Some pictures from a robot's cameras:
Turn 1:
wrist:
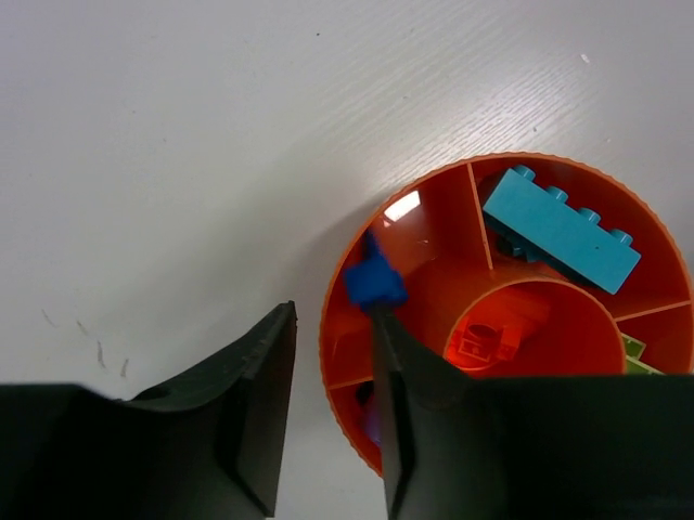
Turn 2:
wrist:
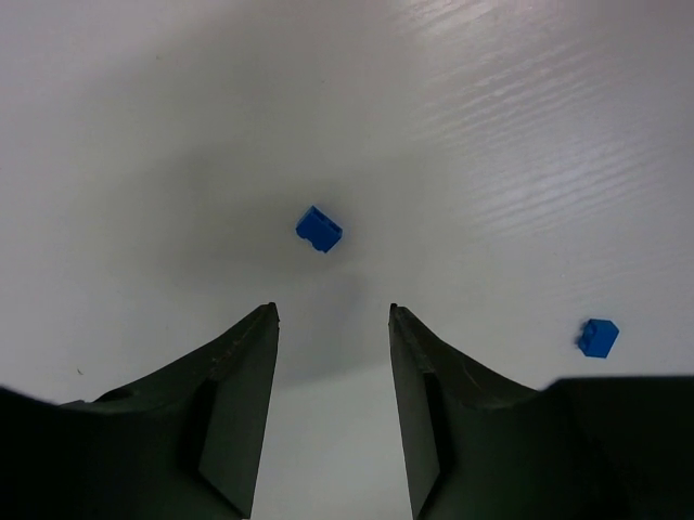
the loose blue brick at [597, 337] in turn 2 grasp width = 0.6 inches
